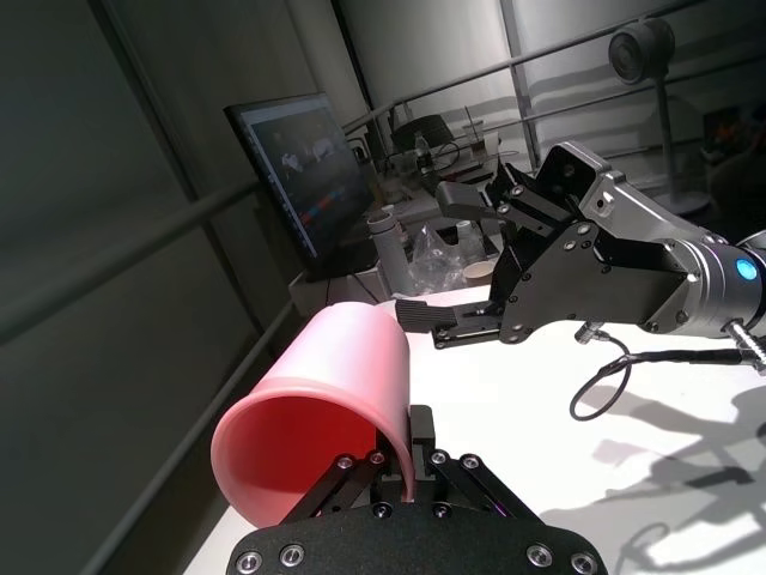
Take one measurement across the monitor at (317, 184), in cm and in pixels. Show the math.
Actual size: about 37.2 cm
Endpoints: (273, 100), (344, 234)
Size in the image = sqrt((344 - 273)^2 + (234 - 100)^2) = 152 px
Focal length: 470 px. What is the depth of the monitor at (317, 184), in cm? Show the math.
Depth = focal length * actual size / size in the image = 470 * 37.2 / 152 = 115.0 cm
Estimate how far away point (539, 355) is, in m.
0.539
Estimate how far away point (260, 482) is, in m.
0.176
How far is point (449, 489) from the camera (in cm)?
13.4
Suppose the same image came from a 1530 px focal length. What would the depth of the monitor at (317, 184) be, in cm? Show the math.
Depth = focal length * actual size / size in the image = 1530 * 37.2 / 152 = 374.4 cm
